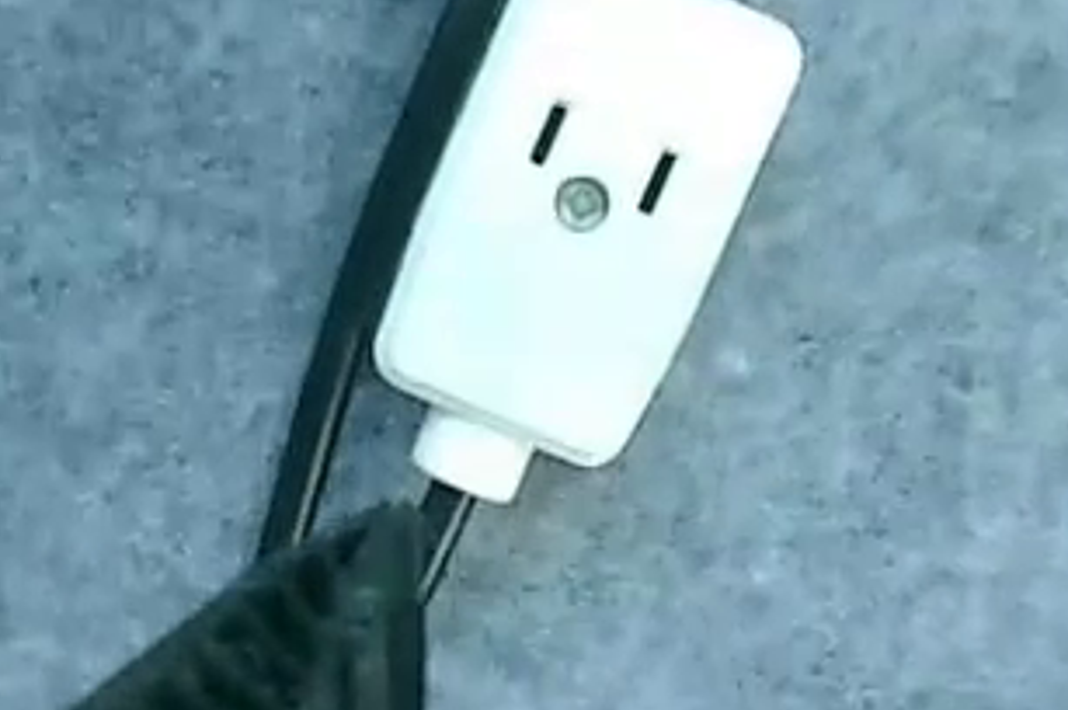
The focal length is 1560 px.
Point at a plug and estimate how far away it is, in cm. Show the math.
Location: (634, 88)
Edges: (436, 173), (704, 290)
Apparent size = √((704 - 436)² + (290 - 173)²) = 292 px
Physical size ≈ 2.9 cm
Depth = focal length · physical size / apparent size = 1560 · 2.9 / 292 = 15.5 cm
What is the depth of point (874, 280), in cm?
17.6
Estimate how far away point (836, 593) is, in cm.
17.8
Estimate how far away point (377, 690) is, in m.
0.114
